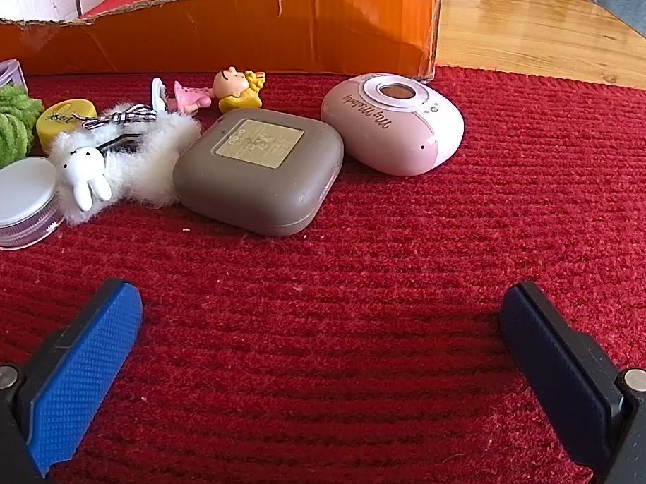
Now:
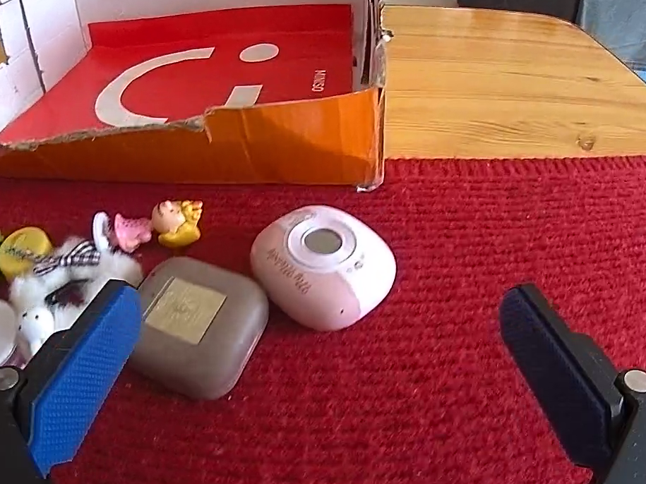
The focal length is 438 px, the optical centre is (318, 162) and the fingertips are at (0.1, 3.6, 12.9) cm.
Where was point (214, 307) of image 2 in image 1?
[292, 139]
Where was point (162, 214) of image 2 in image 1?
[225, 78]
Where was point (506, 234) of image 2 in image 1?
[552, 125]
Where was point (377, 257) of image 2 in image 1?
[448, 110]
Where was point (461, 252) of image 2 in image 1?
[515, 133]
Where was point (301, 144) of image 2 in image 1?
[364, 27]
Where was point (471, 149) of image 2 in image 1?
[509, 67]
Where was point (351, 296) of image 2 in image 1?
[430, 135]
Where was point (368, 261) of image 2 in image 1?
[442, 109]
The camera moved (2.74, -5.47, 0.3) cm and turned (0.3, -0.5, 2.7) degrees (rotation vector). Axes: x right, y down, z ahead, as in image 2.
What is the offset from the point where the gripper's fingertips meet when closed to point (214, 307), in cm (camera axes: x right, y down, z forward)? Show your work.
Match in image 1: (292, 139)
Lens distortion: small
With the camera's turn undone = (292, 139) rotated by (-0.3, 0.5, -2.7) degrees = (295, 142)
Disparity in y = 142 - 307 = -165 px
Pixels from centre = 142 - 162 = -20 px
Depth = (focal length × move down - pixels from centre × move ahead) / disparity = (438 × (-5.47) - (-20) × 0.3) / (-165) = (-2395.86 - (-6)) / (-165) = -2389.86 / (-165) = 14.5 cm
Right of the camera ≈ -3.7 cm
Down from the camera ≈ 5.1 cm
Offset = (right, down, depth) - fingertips = (-3.7, 5.1, 14.5) - (0.1, 3.6, 12.9) = (-3.8, 1.5, 1.6) cm
If I closed now, would that point be between the fingertips? no
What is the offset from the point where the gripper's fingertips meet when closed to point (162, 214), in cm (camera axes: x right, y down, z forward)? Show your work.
Match in image 1: (225, 78)
Lens distortion: small
With the camera's turn undone = (225, 78) rotated by (-0.3, 0.5, -2.7) degrees = (225, 85)
Disparity in y = 85 - 214 = -129 px
Pixels from centre = 85 - 162 = -77 px
Depth = (focal length × move down - pixels from centre × move ahead) / disparity = (438 × (-5.47) - (-77) × 0.3) / (-129) = (-2395.86 - (-23.1)) / (-129) = -2372.76 / (-129) = 18.4 cm
Right of the camera ≈ -6.9 cm
Down from the camera ≈ 2.3 cm
Offset = (right, down, depth) - fingertips = (-6.9, 2.3, 18.4) - (0.1, 3.6, 12.9) = (-7.0, -1.3, 5.5) cm
If I closed now, would that point be between the fingertips? no
